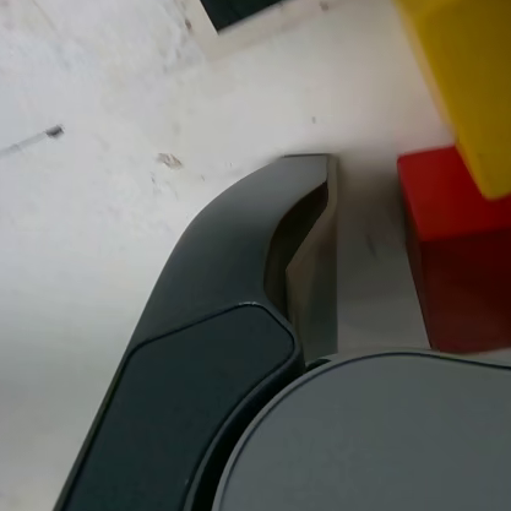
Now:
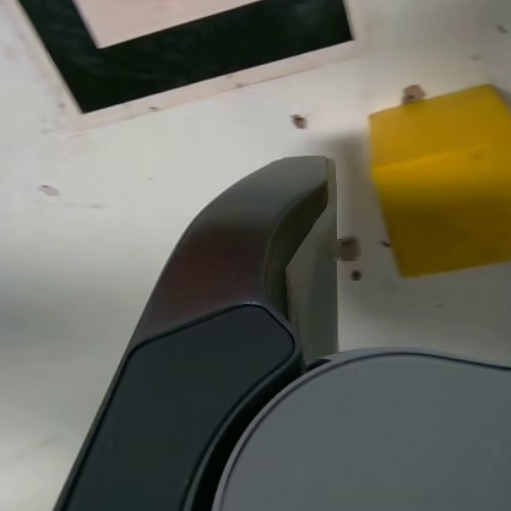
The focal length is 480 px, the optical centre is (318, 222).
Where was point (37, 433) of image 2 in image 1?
hidden
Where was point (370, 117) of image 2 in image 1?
moved
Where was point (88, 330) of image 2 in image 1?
hidden
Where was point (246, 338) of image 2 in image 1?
on the gripper
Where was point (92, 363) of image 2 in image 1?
hidden
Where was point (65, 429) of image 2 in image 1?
hidden
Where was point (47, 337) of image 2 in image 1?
hidden
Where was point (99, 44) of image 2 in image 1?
out of view
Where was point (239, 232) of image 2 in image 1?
on the gripper
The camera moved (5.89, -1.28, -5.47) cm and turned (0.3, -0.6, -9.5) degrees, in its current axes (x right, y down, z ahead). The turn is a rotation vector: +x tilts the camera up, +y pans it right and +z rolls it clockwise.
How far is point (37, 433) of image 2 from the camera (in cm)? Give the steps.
In image 1: hidden, so can't triangulate
Depth ≈ 28.4 cm
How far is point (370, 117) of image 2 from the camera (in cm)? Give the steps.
In image 1: it moved, so can't triangulate
Depth ≈ 15.1 cm
